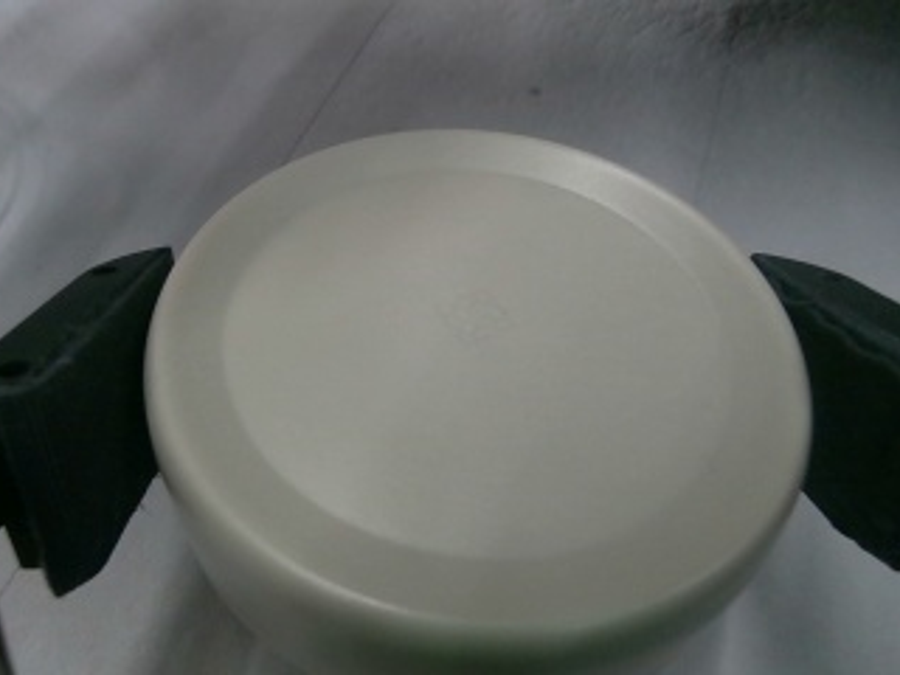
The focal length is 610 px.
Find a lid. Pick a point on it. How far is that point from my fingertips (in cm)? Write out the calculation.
Where the fingertips would meet: pixel (446, 311), depth ~ 10.8 cm
Lid: pixel (471, 381), depth ~ 7.3 cm
Forward = object depth - fingertip depth = 7.3 - 10.8 = -3.5 cm
Right of the fingertips ~ 0.1 cm
Down from the fingertips ~ 1.0 cm
Straight-line distance = sqrt(forward**2 + right**2 + down**2) = sqrt((-3.5)**2 + 0.1**2 + 1.0**2) = 3.6 cm
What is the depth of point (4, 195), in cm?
13.8
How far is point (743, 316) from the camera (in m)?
0.08
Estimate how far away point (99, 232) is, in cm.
13.4
